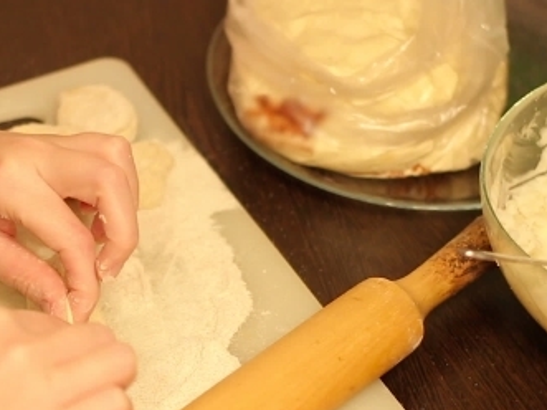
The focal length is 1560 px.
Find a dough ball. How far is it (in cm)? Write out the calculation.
Location: (98, 111)
Edge pixels: (58, 101), (137, 121)
Span in the image = sqrt((137 - 58)**2 + (121 - 101)**2) = 81 px
Actual span ~ 4.8 cm
Depth = focal length * actual span / span in the image = 1560 * 4.8 / 81 = 92.4 cm
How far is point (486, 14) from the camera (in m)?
0.887
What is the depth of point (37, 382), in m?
0.689
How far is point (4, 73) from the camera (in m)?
0.981
